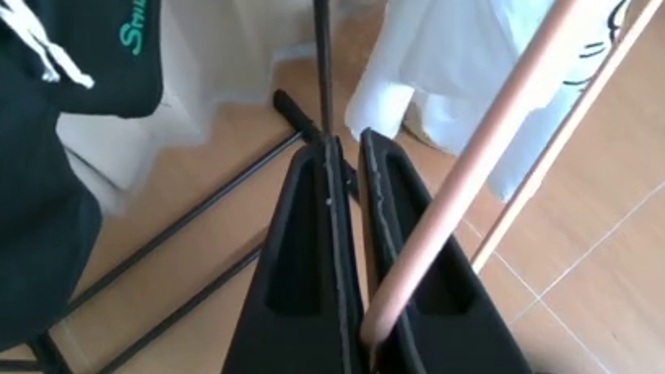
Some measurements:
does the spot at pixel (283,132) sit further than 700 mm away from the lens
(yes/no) yes
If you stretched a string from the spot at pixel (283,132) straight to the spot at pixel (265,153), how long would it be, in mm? Somewhere around 75 mm.
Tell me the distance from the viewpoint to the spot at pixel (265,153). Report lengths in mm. Roughly 1279 mm from the viewpoint.
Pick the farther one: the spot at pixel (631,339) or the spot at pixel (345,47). The spot at pixel (345,47), I'd say.
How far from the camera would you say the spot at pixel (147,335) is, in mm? Roughly 1153 mm.
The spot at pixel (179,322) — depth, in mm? Around 1166 mm.
